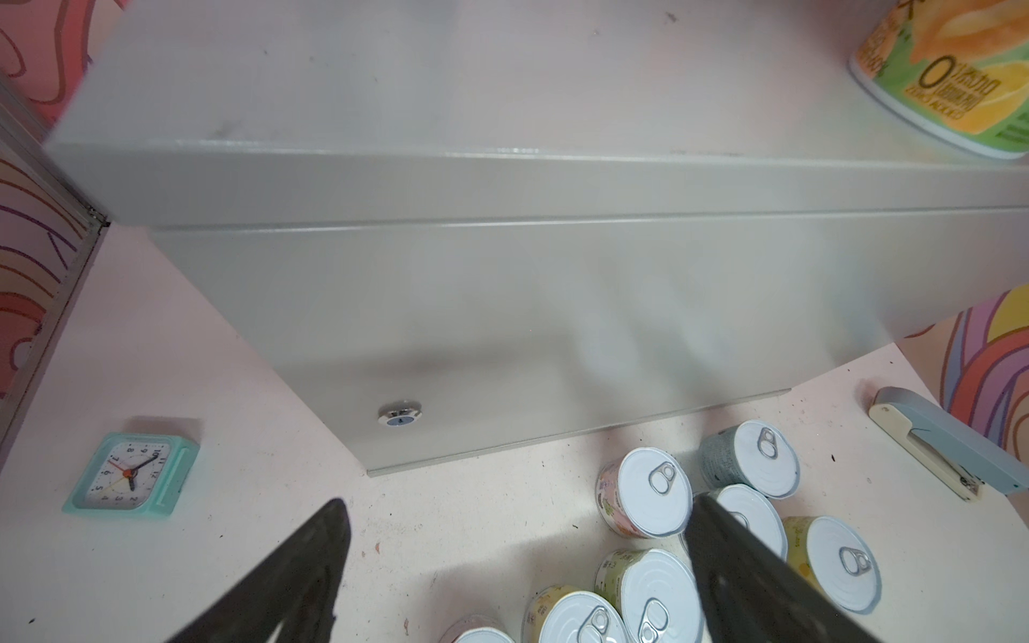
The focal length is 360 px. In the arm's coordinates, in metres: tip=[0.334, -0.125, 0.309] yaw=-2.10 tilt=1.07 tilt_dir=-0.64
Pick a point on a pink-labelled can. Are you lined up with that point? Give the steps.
Pink-labelled can: at (645, 494)
Where the gripper would land if lowered vertically: (450, 560)
Error right in the image ≈ 0.174 m
Error up in the image ≈ 0.047 m
Image right, in the arm's axes = (cos(yaw), sin(yaw)) = (cos(-2.10), sin(-2.10)) = (-0.505, -0.863)
Image up, in the arm's axes = (-sin(yaw), cos(yaw)) = (0.863, -0.505)
Move = error right × image right + error up × image up = 0.174 × (-0.505, -0.863) + 0.047 × (0.863, -0.505) = (-0.047, -0.174) m
Target = tip + move = (0.334, -0.125) + (-0.047, -0.174) = (0.287, -0.299) m
Distance to move = √((-0.047)² + (-0.174)²) = 0.180 m
Lined up (within 0.02 m)? 0.180 ≥ 0.02, so no
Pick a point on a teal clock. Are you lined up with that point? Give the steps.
Teal clock: at (134, 476)
Where the gripper would land if lowered vertically: (450, 560)
Error right in the image ≈ -0.269 m
Error up in the image ≈ 0.057 m
Image right, in the arm's axes = (cos(yaw), sin(yaw)) = (cos(-2.10), sin(-2.10)) = (-0.505, -0.863)
Image up, in the arm's axes = (-sin(yaw), cos(yaw)) = (0.863, -0.505)
Move = error right × image right + error up × image up = -0.269 × (-0.505, -0.863) + 0.057 × (0.863, -0.505) = (0.185, 0.203) m
Target = tip + move = (0.334, -0.125) + (0.185, 0.203) = (0.519, 0.078) m
Distance to move = √(0.185² + 0.203²) = 0.275 m
Lined up (within 0.02 m)? 0.275 ≥ 0.02, so no
